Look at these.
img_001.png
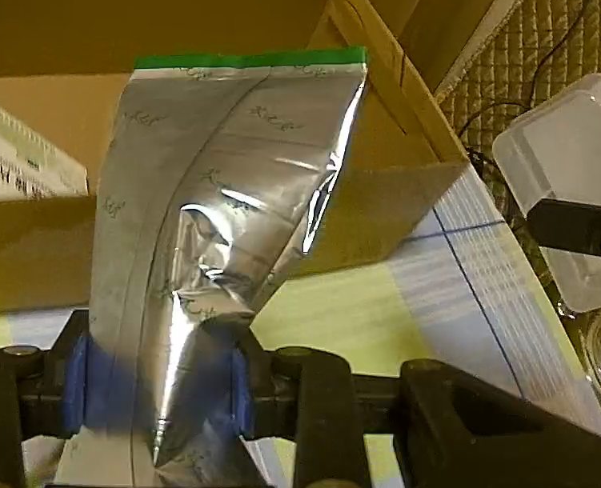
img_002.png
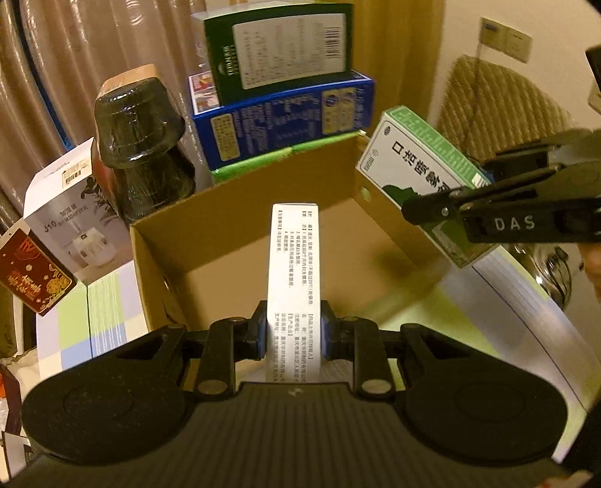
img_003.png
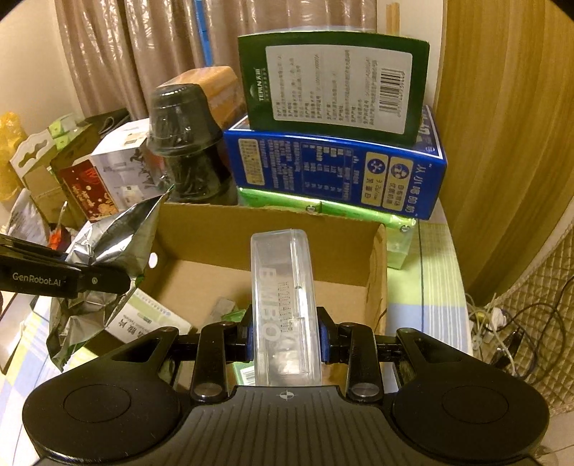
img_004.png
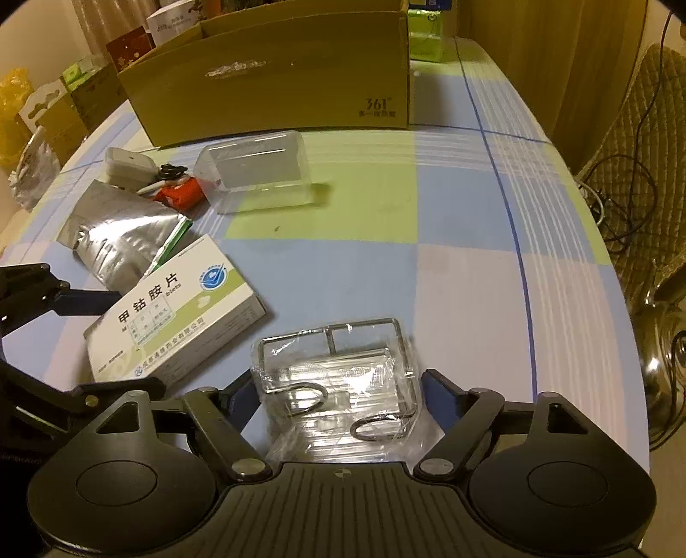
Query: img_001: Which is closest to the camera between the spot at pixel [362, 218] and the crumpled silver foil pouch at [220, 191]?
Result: The crumpled silver foil pouch at [220, 191]
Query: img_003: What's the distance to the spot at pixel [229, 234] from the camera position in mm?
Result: 348 millimetres
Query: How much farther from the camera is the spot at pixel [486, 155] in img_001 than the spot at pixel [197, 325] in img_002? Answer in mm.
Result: 689 millimetres
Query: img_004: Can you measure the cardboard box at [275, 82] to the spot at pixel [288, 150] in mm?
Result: 117 millimetres
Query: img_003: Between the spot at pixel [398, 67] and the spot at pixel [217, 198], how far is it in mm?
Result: 319 millimetres
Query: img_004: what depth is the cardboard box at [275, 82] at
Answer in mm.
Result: 266 millimetres
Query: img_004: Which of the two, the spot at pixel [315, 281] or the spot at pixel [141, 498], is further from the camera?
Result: The spot at pixel [315, 281]
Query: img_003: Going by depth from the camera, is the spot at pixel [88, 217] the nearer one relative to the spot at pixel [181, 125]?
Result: Nope
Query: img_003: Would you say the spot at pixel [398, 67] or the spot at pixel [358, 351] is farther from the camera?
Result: The spot at pixel [398, 67]
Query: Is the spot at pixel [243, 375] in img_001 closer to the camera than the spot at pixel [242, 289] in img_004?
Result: Yep
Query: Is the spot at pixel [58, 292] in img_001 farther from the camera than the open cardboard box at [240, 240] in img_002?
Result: Nope
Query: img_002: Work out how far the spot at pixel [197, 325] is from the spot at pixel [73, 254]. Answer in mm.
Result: 233 millimetres
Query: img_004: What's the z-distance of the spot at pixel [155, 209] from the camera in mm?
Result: 220 millimetres
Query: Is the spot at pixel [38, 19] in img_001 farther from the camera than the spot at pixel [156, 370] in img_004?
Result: Yep
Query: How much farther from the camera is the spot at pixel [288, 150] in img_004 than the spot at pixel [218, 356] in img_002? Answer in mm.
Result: 147 millimetres
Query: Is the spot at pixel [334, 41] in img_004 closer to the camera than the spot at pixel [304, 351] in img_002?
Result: Nope
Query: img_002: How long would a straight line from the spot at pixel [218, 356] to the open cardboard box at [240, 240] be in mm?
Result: 341 millimetres
